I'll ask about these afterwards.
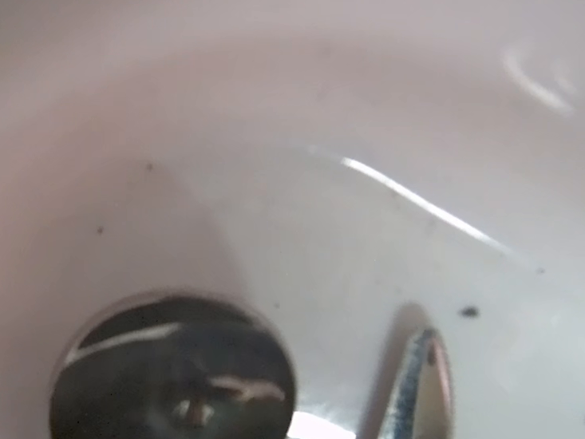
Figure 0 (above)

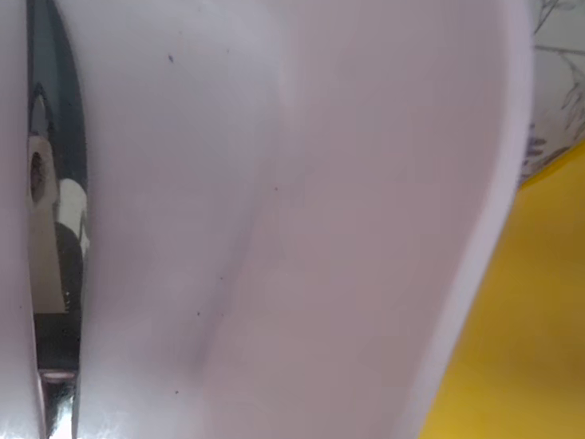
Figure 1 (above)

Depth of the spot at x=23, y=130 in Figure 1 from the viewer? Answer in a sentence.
The depth is 12.5 cm.
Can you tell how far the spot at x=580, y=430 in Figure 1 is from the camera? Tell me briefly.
Somewhere near 22.7 cm.
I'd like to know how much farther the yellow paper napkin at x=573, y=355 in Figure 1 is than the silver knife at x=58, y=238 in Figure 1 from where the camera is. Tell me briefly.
By about 9.2 cm.
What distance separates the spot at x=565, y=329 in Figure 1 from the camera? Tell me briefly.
21.7 cm or so.
